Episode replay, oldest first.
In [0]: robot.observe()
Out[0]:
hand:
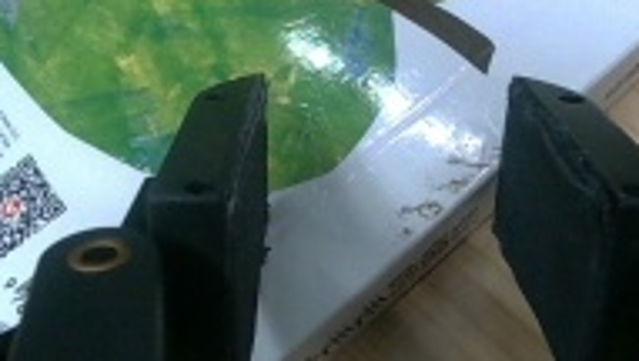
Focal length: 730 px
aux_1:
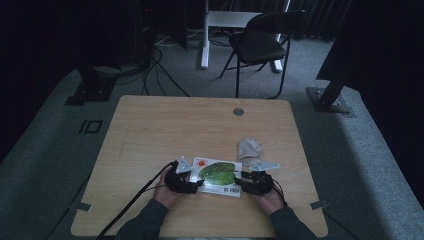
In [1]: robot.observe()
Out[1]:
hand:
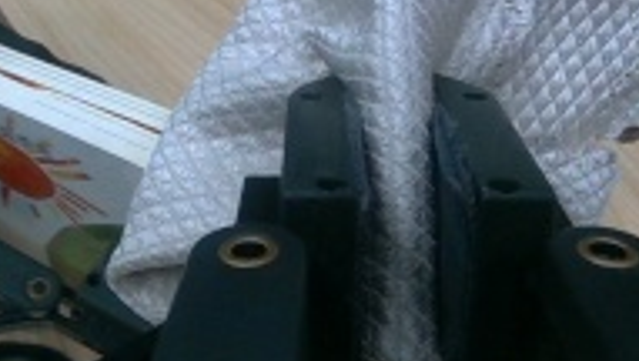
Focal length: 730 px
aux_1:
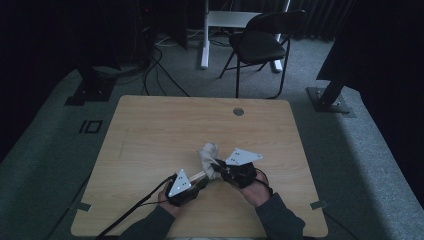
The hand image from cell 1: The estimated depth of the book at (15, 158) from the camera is 14cm.
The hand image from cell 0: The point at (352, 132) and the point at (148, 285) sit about 5cm from each other.
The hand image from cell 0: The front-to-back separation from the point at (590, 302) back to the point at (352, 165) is 3cm.
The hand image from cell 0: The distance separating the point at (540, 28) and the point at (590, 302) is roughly 5cm.
